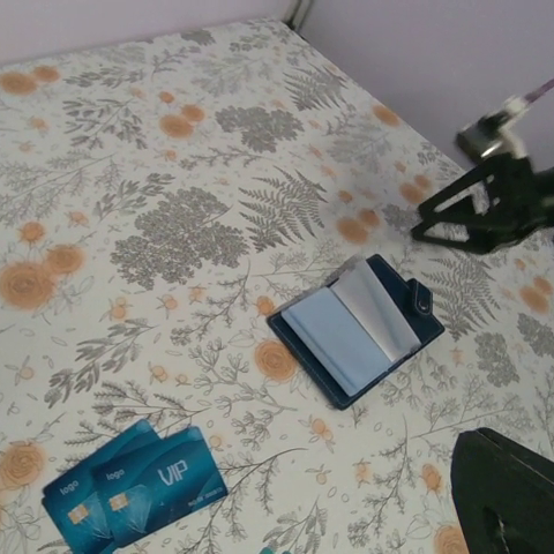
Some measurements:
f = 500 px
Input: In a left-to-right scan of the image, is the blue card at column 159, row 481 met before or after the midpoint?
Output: Before.
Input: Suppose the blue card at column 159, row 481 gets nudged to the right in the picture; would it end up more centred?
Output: Yes.
